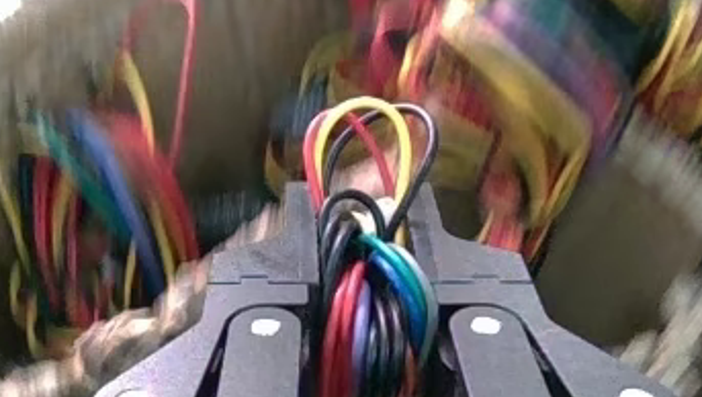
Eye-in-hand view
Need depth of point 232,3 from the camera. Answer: around 30.3 centimetres
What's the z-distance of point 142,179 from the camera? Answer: around 27.9 centimetres
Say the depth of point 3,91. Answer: around 27.0 centimetres
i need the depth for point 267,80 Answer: around 32.9 centimetres
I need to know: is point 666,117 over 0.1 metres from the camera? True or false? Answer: true
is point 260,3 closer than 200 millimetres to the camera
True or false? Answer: false
